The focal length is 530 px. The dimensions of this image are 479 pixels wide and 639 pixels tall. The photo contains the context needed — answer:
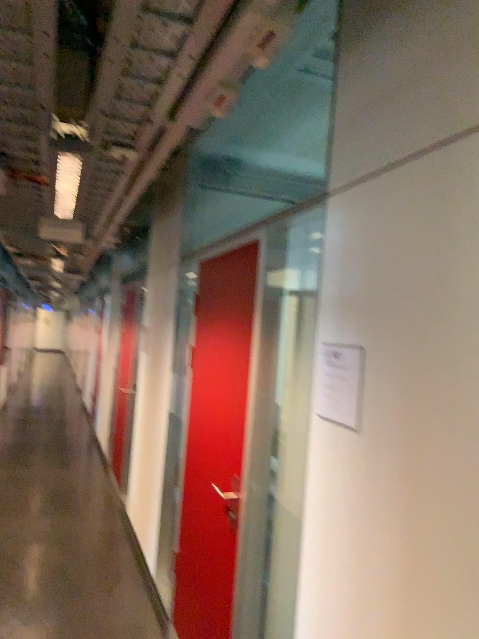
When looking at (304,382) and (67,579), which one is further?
(67,579)

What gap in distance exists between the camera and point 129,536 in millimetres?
4434

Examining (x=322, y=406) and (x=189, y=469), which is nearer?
(x=322, y=406)

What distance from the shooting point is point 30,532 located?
14.0 feet

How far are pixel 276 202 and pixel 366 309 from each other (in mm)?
3244

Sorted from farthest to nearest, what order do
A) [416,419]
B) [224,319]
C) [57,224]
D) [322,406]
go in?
[57,224], [224,319], [322,406], [416,419]

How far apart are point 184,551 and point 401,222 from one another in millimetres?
2516

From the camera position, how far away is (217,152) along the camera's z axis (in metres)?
3.70

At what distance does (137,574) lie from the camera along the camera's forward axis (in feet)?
12.3

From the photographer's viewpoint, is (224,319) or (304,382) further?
(224,319)

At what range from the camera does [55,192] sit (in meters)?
2.09

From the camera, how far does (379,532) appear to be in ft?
4.14

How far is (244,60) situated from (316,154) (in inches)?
113

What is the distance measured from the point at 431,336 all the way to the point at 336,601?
83 cm

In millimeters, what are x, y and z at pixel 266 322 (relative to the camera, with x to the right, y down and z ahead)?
(114, 38, 2125)

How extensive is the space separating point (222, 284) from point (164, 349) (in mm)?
1608

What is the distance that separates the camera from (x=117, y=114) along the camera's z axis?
149 centimetres

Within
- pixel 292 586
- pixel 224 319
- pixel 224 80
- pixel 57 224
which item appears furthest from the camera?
pixel 57 224

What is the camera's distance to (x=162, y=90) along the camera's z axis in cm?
134

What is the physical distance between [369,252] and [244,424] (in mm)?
1057

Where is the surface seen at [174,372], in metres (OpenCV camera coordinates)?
(-0.46, 0.43, 3.84)

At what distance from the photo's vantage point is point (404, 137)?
1.30m

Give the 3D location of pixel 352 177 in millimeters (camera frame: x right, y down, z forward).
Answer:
(333, -398, 1560)
